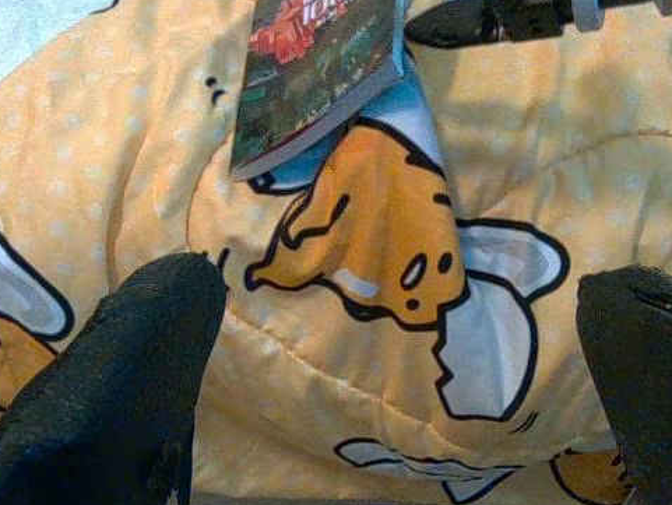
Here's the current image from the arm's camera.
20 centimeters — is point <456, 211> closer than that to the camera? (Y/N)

N

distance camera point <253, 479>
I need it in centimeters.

Roughly 51.2 centimeters from the viewpoint.

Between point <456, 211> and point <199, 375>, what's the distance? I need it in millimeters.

The distance is about 295 millimeters.

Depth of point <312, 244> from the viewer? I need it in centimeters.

That's 37.0 centimeters.

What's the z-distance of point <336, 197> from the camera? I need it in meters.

Maybe 0.363 meters.

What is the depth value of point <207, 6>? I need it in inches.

Maybe 18.8 inches.

